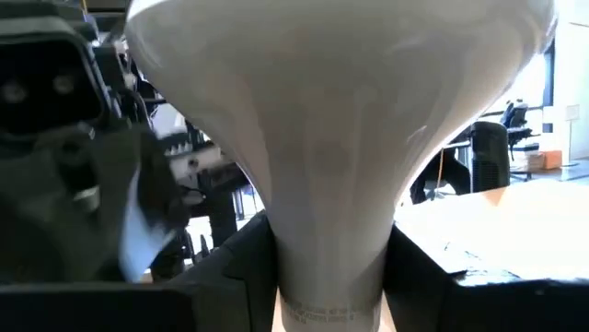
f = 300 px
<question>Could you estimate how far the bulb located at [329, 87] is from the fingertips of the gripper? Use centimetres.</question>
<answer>6.6 cm.</answer>
